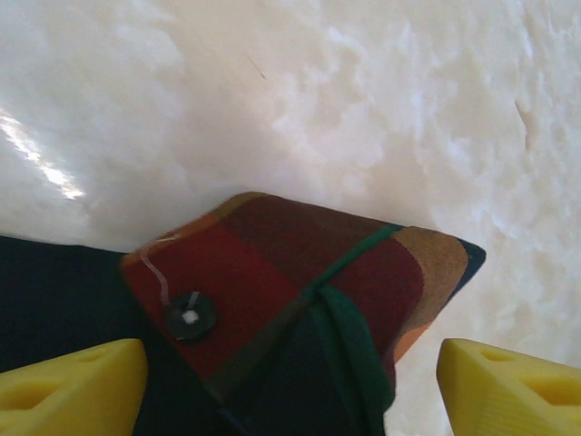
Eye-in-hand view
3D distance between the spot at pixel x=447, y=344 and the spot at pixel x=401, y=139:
102 mm
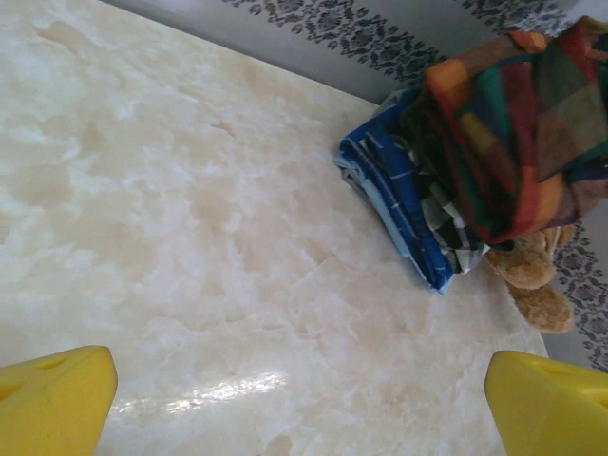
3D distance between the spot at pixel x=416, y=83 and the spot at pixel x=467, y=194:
316 mm
